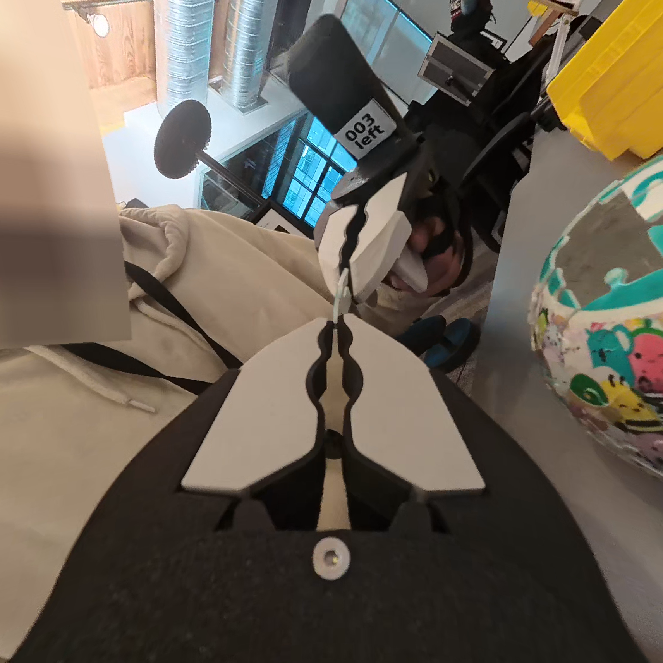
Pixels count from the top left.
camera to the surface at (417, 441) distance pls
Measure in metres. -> ~0.072 m
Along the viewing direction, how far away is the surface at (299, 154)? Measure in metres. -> ~5.116 m
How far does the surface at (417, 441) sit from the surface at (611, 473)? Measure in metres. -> ~0.185 m
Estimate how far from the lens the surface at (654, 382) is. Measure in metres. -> ~0.087 m
